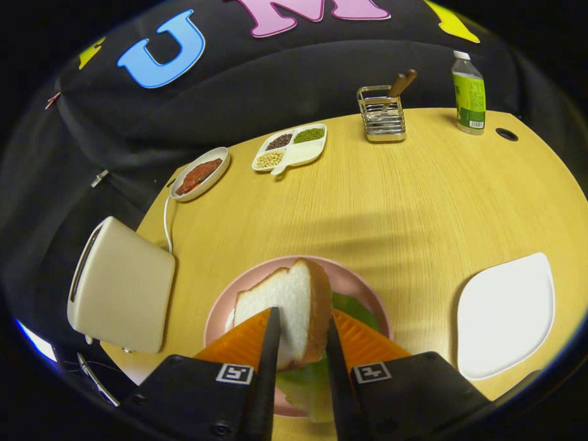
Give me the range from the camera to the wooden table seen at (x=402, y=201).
About 252 mm.
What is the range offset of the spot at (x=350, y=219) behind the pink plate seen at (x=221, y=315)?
About 62 mm.
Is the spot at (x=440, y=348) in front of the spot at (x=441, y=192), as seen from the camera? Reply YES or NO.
YES.
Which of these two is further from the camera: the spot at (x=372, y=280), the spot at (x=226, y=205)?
The spot at (x=226, y=205).
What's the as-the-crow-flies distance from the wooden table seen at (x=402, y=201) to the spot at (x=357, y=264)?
About 116 mm.
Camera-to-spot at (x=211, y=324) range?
About 193 mm.
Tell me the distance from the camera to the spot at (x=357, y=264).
About 220 mm.
